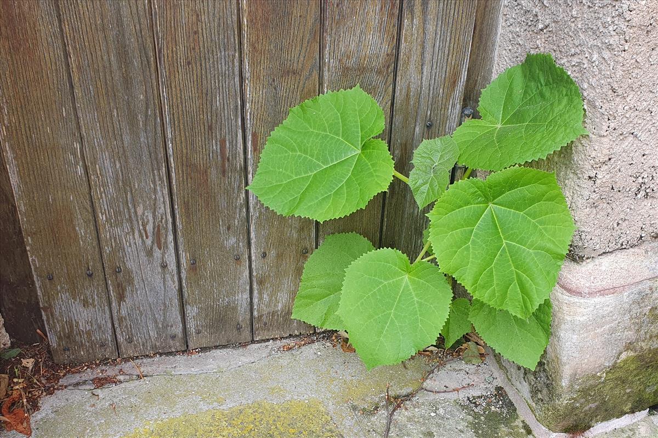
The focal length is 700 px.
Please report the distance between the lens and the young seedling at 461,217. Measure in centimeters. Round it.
92cm.
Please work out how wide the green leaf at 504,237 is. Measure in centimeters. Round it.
19cm.
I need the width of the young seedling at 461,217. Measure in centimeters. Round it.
41cm.
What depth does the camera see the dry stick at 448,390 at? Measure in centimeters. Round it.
114cm.
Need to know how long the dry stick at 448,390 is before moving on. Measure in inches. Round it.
3in.
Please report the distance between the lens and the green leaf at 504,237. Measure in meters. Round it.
0.92m.
